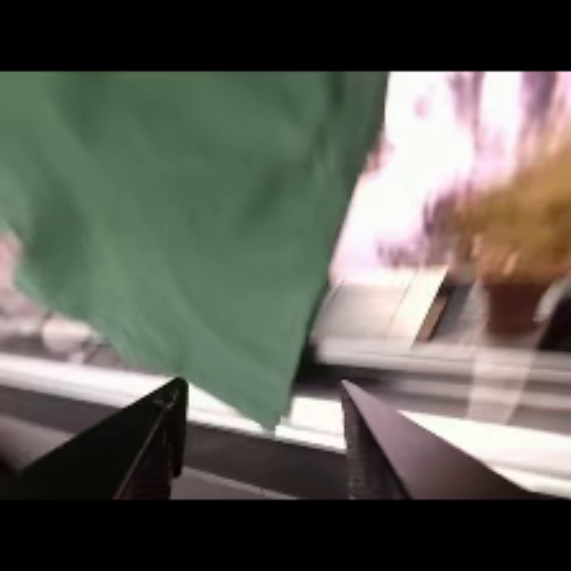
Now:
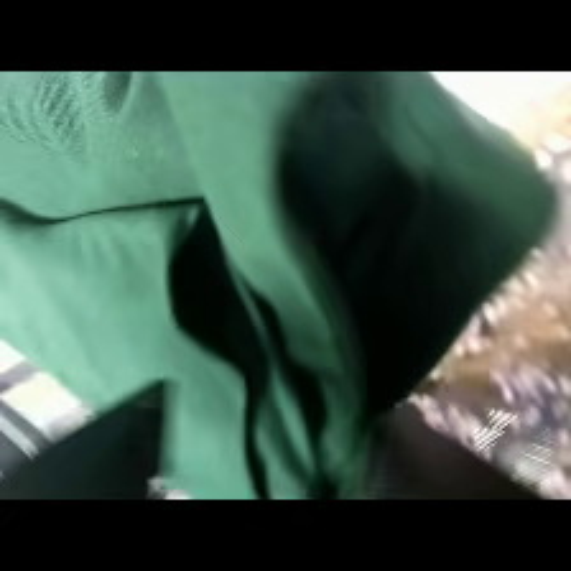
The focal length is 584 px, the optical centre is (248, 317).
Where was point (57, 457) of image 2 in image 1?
on the gripper
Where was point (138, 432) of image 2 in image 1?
on the gripper
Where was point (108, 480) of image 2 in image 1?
on the gripper
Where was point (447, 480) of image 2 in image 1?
on the gripper
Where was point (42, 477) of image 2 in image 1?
on the gripper
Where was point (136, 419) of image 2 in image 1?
on the gripper
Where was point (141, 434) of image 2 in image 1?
on the gripper
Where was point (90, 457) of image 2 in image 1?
on the gripper
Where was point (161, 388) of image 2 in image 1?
on the gripper
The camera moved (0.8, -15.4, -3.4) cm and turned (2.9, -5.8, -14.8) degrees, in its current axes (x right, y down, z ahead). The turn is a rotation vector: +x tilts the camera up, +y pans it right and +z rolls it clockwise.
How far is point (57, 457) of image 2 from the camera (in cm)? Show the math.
Match in image 1: it moves with the camera, so can't triangulate
Estimated depth: about 11.2 cm
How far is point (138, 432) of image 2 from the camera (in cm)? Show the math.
Match in image 1: it moves with the camera, so can't triangulate
Estimated depth: about 12.9 cm
